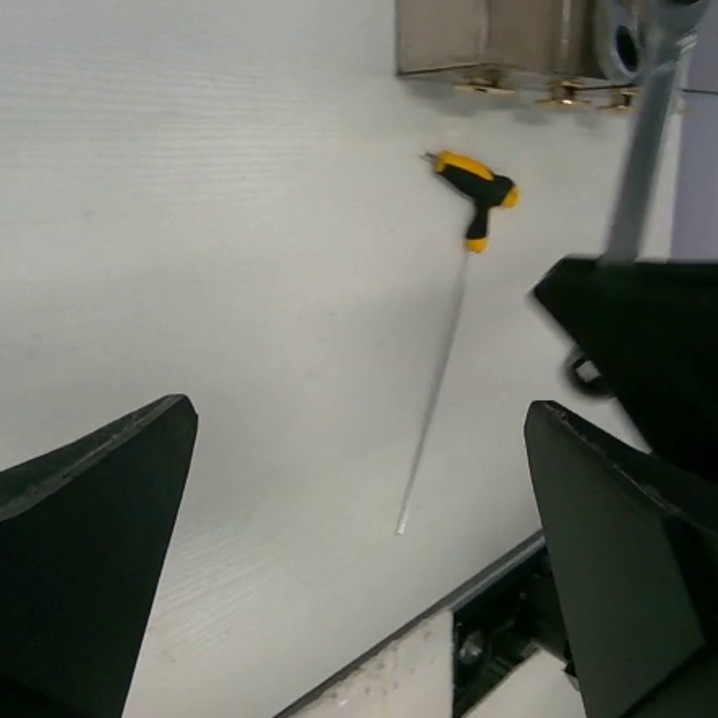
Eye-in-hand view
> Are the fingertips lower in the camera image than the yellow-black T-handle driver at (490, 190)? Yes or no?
Yes.
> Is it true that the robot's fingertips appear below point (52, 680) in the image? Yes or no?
No.
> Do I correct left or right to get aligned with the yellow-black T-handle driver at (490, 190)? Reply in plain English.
From the hand's current position, the yellow-black T-handle driver at (490, 190) is to the right.
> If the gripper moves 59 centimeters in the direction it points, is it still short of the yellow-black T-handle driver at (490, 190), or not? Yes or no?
no
